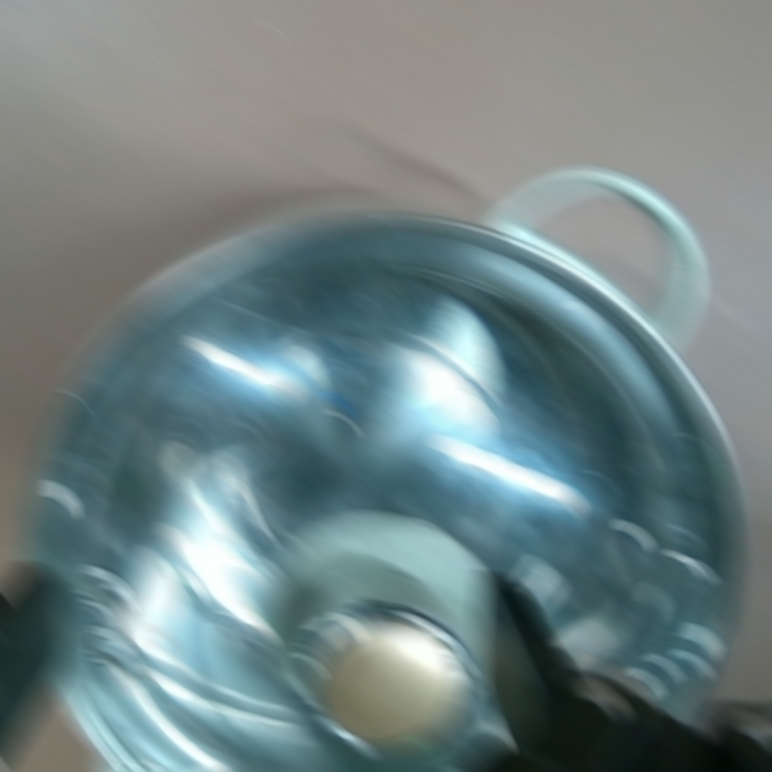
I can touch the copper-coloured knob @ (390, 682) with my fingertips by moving 0.029 meters right, 0.028 meters down and 0.020 meters forward.
